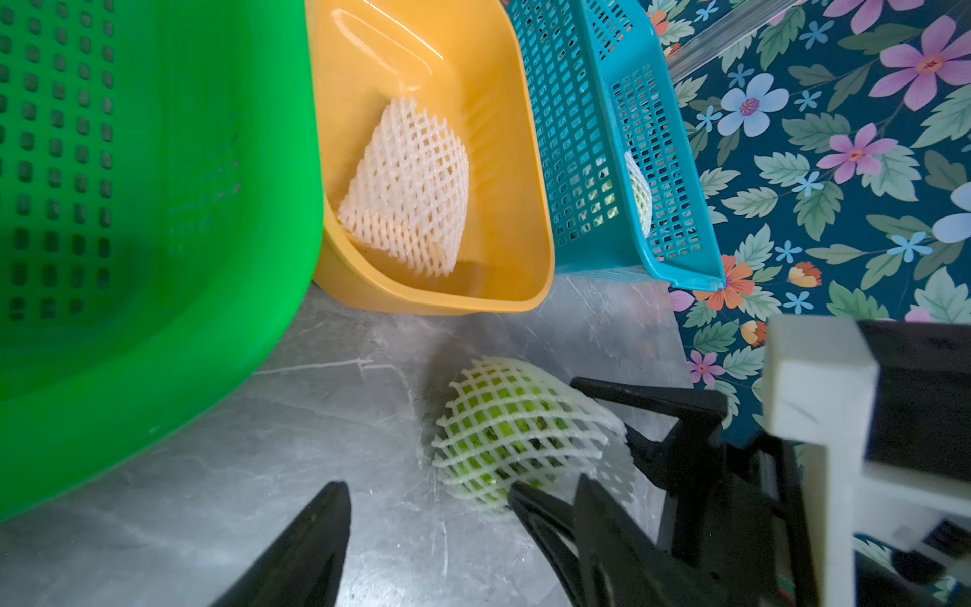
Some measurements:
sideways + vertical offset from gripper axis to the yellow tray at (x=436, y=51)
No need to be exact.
3 cm to the left, then 14 cm up

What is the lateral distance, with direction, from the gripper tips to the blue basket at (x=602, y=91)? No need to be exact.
10 cm to the right

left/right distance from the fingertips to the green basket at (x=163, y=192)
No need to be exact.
13 cm to the left

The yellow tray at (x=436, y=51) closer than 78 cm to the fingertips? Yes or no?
yes

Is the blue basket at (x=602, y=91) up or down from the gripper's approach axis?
up

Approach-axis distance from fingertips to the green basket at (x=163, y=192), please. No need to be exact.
9 cm

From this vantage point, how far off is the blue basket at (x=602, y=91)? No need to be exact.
26 cm

